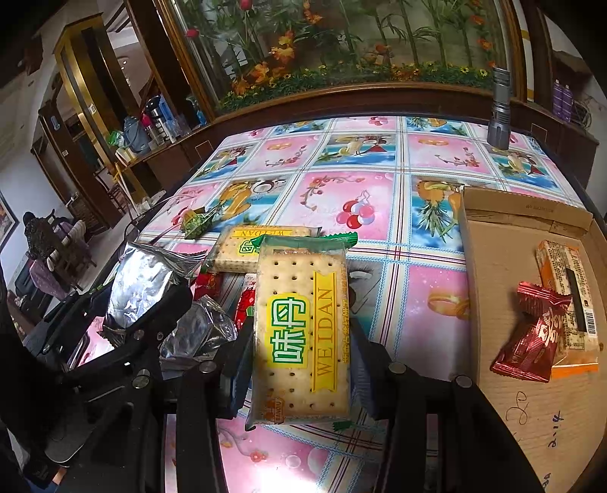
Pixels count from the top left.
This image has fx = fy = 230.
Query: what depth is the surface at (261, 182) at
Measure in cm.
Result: 34.4 cm
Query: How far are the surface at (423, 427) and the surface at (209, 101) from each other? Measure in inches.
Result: 63.3 in
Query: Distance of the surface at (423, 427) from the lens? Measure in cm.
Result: 4.6 cm
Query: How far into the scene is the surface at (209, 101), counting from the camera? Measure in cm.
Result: 111.9 cm
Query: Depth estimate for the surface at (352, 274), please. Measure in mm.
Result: 191 mm
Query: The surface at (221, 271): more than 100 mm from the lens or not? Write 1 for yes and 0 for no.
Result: 1
